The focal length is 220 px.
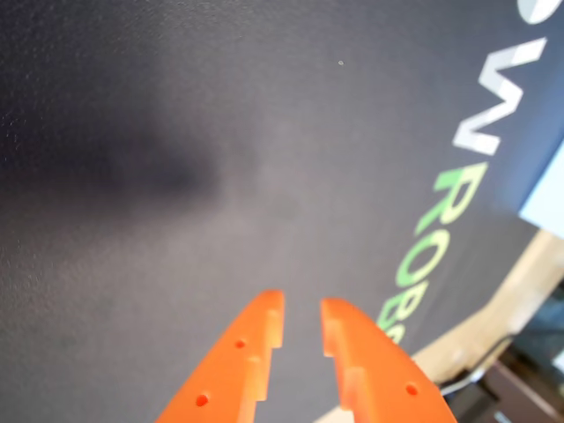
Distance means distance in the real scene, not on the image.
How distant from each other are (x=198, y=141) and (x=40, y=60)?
6.4 cm

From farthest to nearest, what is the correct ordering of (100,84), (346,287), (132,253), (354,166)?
(346,287) → (354,166) → (132,253) → (100,84)

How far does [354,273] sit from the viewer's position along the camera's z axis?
0.778 feet

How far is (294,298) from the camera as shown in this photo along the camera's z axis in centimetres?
20.9

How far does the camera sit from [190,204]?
128 millimetres

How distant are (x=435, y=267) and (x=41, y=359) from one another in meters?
0.429

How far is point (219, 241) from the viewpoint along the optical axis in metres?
0.147

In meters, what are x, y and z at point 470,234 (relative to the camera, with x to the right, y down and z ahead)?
(0.298, 0.036, 0.331)

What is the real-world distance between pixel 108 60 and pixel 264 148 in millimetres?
81

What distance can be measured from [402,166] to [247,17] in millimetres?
170

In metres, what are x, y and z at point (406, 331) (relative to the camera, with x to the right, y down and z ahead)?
(0.229, 0.210, 0.378)

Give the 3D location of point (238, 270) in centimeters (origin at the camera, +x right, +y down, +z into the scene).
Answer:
(-2.8, 4.5, 16.4)

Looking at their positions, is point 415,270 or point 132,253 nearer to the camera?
point 132,253

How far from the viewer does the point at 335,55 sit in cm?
13.0

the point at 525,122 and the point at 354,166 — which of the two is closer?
the point at 354,166

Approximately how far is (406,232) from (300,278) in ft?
0.468

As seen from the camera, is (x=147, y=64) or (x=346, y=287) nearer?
(x=147, y=64)

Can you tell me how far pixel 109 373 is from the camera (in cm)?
15.2

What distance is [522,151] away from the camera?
0.981ft

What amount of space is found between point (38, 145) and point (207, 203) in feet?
0.248

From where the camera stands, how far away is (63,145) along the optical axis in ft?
0.305

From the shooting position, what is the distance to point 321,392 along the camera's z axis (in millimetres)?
327

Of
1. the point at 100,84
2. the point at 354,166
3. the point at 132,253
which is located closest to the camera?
the point at 100,84
